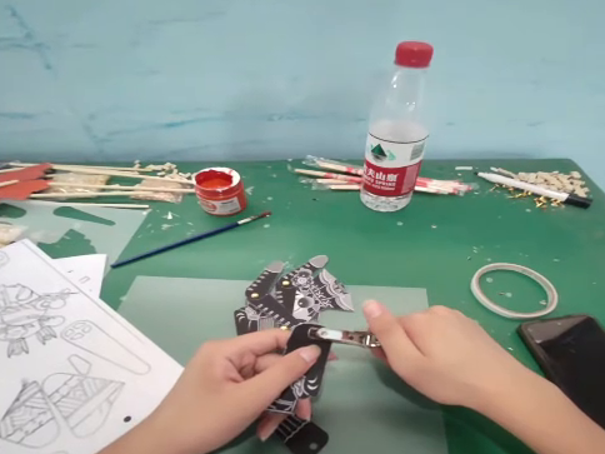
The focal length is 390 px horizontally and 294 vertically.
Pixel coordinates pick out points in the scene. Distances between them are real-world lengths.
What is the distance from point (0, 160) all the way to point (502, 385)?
0.695 meters

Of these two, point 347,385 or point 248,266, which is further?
point 248,266

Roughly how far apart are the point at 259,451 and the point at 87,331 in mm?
211

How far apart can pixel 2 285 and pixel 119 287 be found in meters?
0.106

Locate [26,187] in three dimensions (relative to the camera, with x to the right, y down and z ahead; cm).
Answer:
(-32.9, -5.9, 53.6)

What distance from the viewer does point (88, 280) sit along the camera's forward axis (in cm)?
42.1

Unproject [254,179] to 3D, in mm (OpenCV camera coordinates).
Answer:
(-62, -83, 562)

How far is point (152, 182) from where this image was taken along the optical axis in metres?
0.553

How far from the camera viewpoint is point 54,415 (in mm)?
307

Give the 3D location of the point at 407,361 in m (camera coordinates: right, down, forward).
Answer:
(0.070, 0.118, 0.242)

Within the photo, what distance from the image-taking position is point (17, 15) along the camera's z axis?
473 mm

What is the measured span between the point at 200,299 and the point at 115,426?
0.494ft

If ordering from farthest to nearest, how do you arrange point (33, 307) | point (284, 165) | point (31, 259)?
point (284, 165), point (31, 259), point (33, 307)

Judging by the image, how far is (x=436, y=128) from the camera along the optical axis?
609 mm

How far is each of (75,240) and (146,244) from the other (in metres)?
0.078

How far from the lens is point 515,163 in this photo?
610 mm

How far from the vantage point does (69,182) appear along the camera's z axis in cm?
55.0

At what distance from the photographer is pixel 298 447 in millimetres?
268

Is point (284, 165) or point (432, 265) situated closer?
point (432, 265)

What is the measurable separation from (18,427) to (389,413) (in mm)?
282

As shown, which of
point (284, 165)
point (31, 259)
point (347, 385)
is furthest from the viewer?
point (284, 165)

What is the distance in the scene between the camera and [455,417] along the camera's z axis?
0.276 metres
